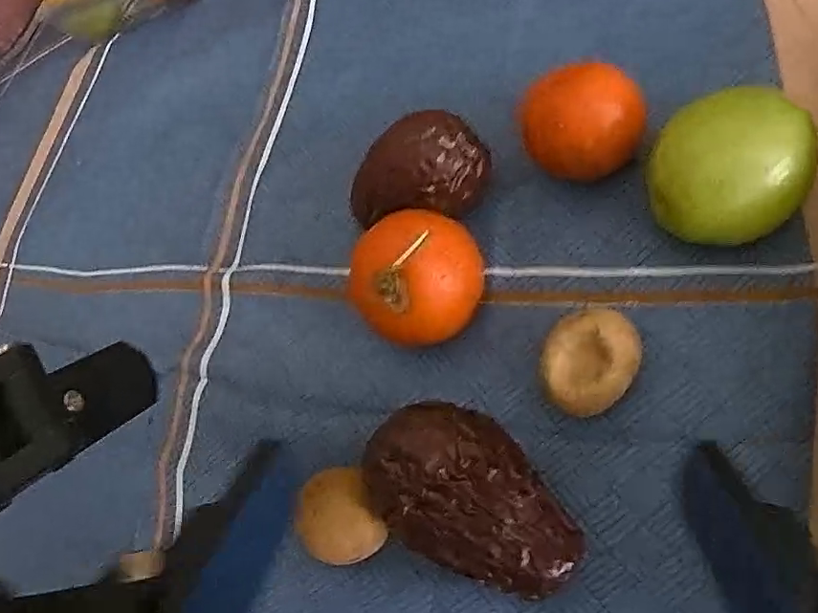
Size comparison in the real world: which is bigger, the dark avocado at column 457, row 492 or the small brown fruit at column 590, row 358?
dark avocado
In screen terms, is the green fruit at column 734, row 163 up or down from the small brown fruit at column 590, row 358?
up
In image coordinates, is the dark avocado located right or left of the small brown fruit at column 590, row 358?
left
